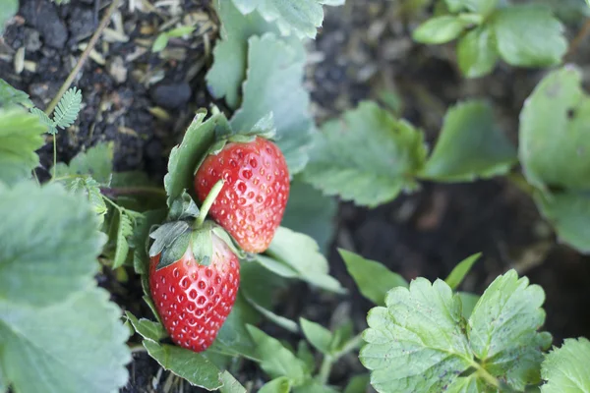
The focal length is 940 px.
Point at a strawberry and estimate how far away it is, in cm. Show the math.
Position in the image: (247, 190)
Edge pixels: (239, 141), (257, 252)
Size in pixels = sqrt((257 - 239)^2 + (252 - 141)^2) = 112 px
True size: about 3.6 cm
Depth = focal length * true size / size in pixels = 940 * 3.6 / 112 = 30.2 cm
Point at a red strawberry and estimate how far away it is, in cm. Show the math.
Position in the image: (195, 293)
Edge pixels: (180, 345), (212, 233)
Size in pixels = sqrt((212 - 180)^2 + (345 - 233)^2) = 116 px
True size: about 3.7 cm
Depth = focal length * true size / size in pixels = 940 * 3.7 / 116 = 30.0 cm
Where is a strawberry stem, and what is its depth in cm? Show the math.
Position in the image: (208, 203)
Edge pixels: (195, 227), (221, 179)
Size in pixels = sqrt((221 - 195)^2 + (227 - 179)^2) = 55 px
True size: about 1.7 cm
Depth = focal length * true size / size in pixels = 940 * 1.7 / 55 = 29.1 cm
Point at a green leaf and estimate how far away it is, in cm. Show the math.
Position in the image: (278, 96)
Edge pixels: (266, 33), (292, 175)
Size in pixels = sqrt((292 - 266)^2 + (175 - 33)^2) = 144 px
True size: about 5.1 cm
Depth = focal length * true size / size in pixels = 940 * 5.1 / 144 = 33.3 cm
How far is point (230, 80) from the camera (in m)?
0.334
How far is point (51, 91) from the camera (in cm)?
30.9
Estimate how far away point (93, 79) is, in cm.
32.2
